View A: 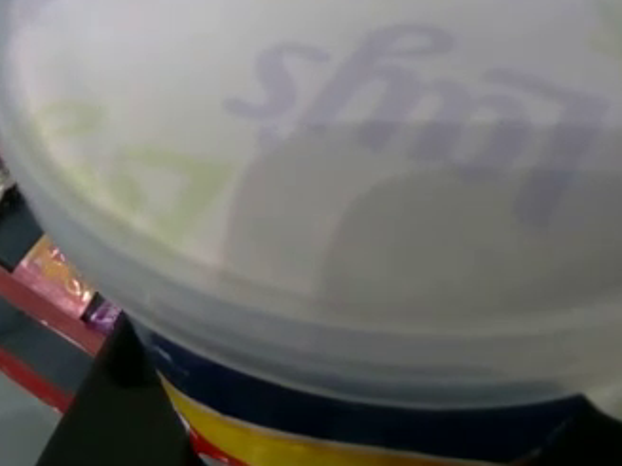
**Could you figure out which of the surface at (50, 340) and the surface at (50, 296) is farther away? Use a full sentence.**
Between the surface at (50, 296) and the surface at (50, 340), the one that lies farther from the camera is the surface at (50, 340).

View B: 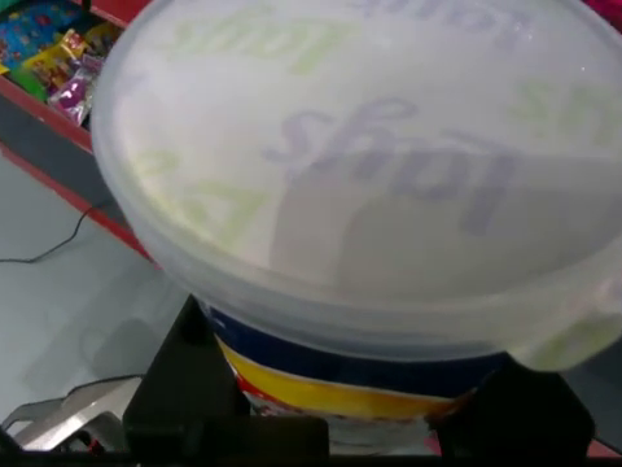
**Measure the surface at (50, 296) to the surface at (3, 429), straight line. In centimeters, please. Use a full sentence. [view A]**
A straight line from the surface at (50, 296) to the surface at (3, 429) would be 54.7 centimetres long.

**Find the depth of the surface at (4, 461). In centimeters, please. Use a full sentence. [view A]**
From the lens, the surface at (4, 461) is about 111.1 centimetres away.

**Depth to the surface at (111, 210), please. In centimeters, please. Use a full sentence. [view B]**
The surface at (111, 210) appears at a camera distance of 120.9 centimetres.

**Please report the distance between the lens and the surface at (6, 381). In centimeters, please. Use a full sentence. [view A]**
The distance between the lens and the surface at (6, 381) is 115.9 centimetres.

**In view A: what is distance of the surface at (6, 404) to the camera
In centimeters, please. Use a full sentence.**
The distance from the camera to the surface at (6, 404) comes out to 114.5 centimetres.

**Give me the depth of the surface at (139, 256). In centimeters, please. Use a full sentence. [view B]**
The z-distance from the camera to the surface at (139, 256) is 124.6 centimetres.

